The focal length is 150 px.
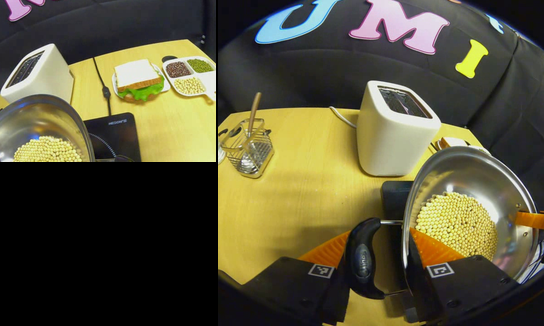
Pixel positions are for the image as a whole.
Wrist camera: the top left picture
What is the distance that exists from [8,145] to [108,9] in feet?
2.163

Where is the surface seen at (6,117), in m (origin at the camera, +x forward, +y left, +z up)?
(0.219, 0.189, -0.063)

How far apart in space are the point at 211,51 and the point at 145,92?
0.691 meters

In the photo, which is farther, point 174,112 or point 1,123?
point 174,112

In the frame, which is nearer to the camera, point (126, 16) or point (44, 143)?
point (44, 143)

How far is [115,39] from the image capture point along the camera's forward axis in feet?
2.303

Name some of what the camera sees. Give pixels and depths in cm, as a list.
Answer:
- divided dish [194,74]: 33.9 cm
- pot [34,145]: 21.5 cm
- black induction cooktop [116,129]: 24.4 cm
- wooden table [207,145]: 20.6 cm
- sandwich plate [139,79]: 33.4 cm

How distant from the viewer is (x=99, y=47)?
0.716 metres

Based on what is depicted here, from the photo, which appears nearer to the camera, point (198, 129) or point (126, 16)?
point (198, 129)

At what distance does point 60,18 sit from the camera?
595mm

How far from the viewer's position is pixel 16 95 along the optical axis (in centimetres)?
29.4

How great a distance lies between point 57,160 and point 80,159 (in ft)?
0.138

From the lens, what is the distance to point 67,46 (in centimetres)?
68.6

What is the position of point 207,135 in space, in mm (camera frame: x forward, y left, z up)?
(222, -193, -108)

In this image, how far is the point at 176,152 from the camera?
21.9 cm

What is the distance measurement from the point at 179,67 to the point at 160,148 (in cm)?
26.1

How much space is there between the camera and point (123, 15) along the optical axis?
2.053ft

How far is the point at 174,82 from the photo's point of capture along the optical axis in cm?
34.3
